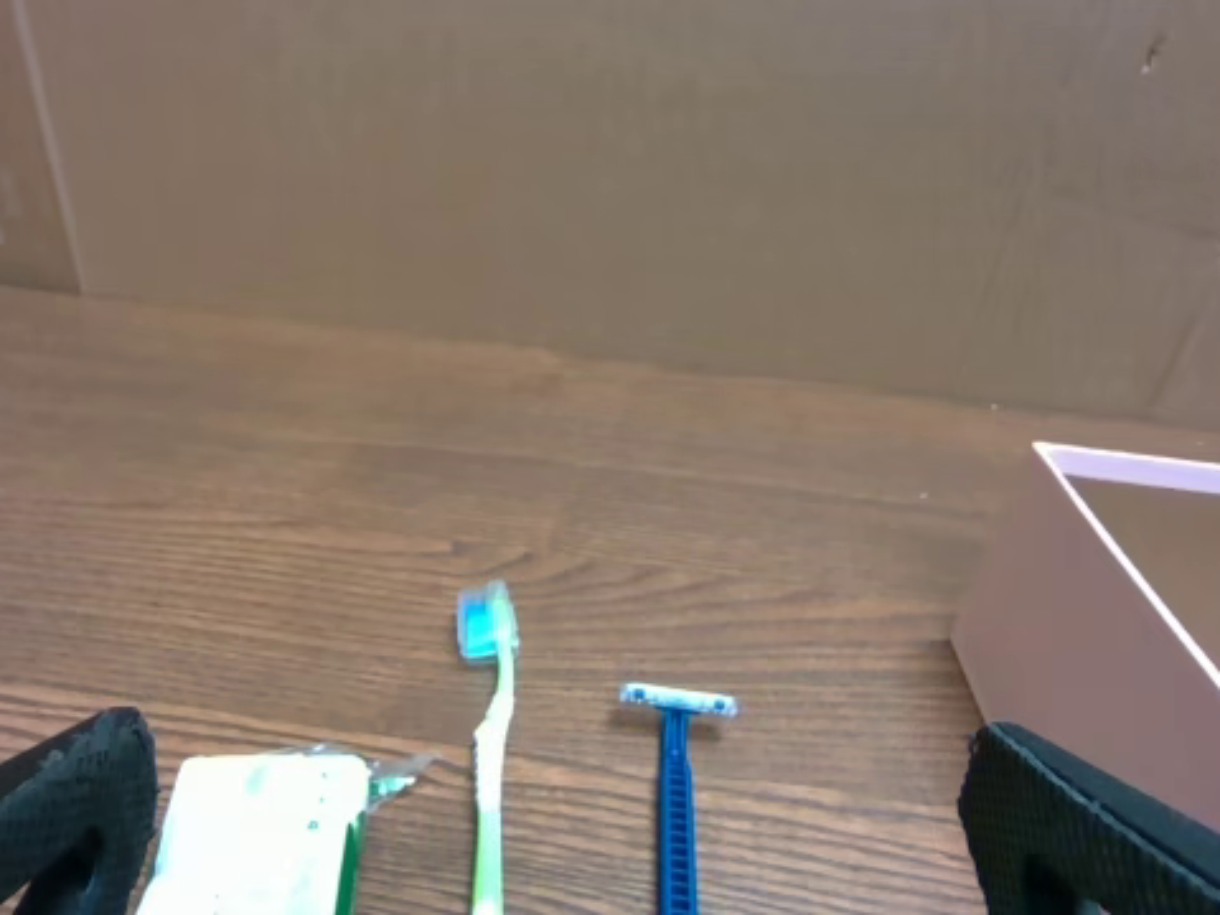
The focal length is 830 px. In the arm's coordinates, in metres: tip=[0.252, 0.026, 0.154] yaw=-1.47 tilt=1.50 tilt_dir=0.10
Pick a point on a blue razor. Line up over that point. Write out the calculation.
Blue razor: pixel (684, 702)
Where the gripper would land: below the image
Error right in the image ≈ 0.059 m
Error up in the image ≈ 0.159 m
Image right, in the arm's axes = (cos(yaw), sin(yaw)) = (cos(-1.47), sin(-1.47)) = (0.101, -0.995)
Image up, in the arm's axes = (-sin(yaw), cos(yaw)) = (0.995, 0.101)
Move = error right × image right + error up × image up = 0.059 × (0.101, -0.995) + 0.159 × (0.995, 0.101) = (0.164, -0.043) m
Target = tip + move = (0.252, 0.026) + (0.164, -0.043) = (0.416, -0.017) m
Distance to move = √(0.164² + (-0.043)²) = 0.170 m
Lined up before the move (within 0.02 m)? 0.170 ≥ 0.02, so no
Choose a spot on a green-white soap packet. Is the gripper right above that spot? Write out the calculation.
Green-white soap packet: pixel (263, 840)
Where the gripper would land: below the image
Error right in the image ≈ -0.072 m
Error up in the image ≈ 0.082 m
Image right, in the arm's axes = (cos(yaw), sin(yaw)) = (cos(-1.47), sin(-1.47)) = (0.101, -0.995)
Image up, in the arm's axes = (-sin(yaw), cos(yaw)) = (0.995, 0.101)
Move = error right × image right + error up × image up = -0.072 × (0.101, -0.995) + 0.082 × (0.995, 0.101) = (0.074, 0.080) m
Target = tip + move = (0.252, 0.026) + (0.074, 0.080) = (0.326, 0.106) m
Distance to move = √(0.074² + 0.080²) = 0.109 m
Lined up (within 0.02 m)? 0.109 ≥ 0.02, so no
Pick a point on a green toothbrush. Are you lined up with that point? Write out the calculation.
Green toothbrush: pixel (489, 626)
Where the gripper would land: below the image
Error right in the image ≈ -0.017 m
Error up in the image ≈ 0.197 m
Image right, in the arm's axes = (cos(yaw), sin(yaw)) = (cos(-1.47), sin(-1.47)) = (0.101, -0.995)
Image up, in the arm's axes = (-sin(yaw), cos(yaw)) = (0.995, 0.101)
Move = error right × image right + error up × image up = -0.017 × (0.101, -0.995) + 0.197 × (0.995, 0.101) = (0.194, 0.037) m
Target = tip + move = (0.252, 0.026) + (0.194, 0.037) = (0.446, 0.063) m
Distance to move = √(0.194² + 0.037²) = 0.197 m
Lined up (within 0.02 m)? 0.197 ≥ 0.02, so no
